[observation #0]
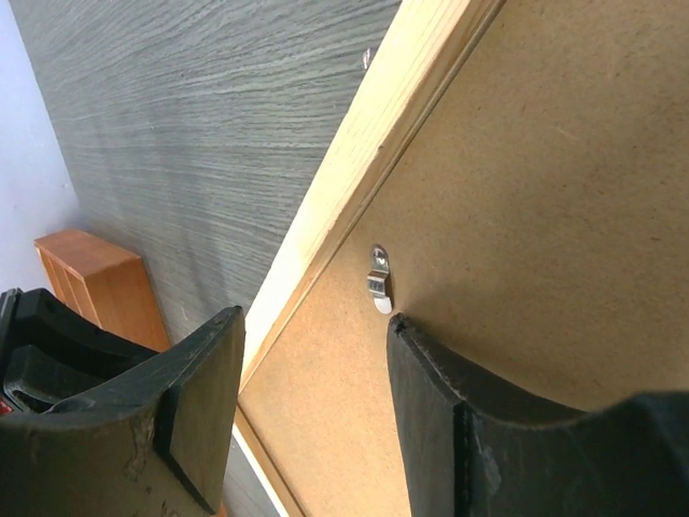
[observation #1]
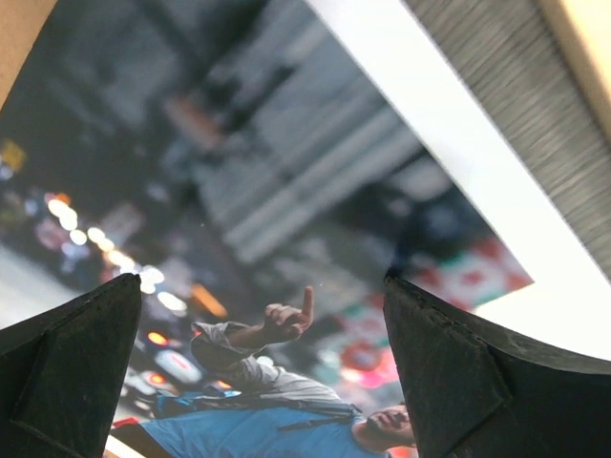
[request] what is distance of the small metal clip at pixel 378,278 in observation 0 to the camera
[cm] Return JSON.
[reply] {"value_cm": 15.1}
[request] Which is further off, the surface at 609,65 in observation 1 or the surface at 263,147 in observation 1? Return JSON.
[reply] {"value": "surface at 263,147 in observation 1"}
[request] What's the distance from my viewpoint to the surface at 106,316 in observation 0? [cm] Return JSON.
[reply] {"value_cm": 37.2}
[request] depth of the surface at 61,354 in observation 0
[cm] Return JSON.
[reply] {"value_cm": 23.8}
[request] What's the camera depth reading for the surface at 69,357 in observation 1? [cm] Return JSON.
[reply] {"value_cm": 9.1}
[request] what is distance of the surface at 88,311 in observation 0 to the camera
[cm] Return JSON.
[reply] {"value_cm": 43.3}
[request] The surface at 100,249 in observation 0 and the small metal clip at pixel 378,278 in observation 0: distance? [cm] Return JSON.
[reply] {"value_cm": 36.3}
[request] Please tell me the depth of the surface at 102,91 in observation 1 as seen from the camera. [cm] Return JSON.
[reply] {"value_cm": 12.9}
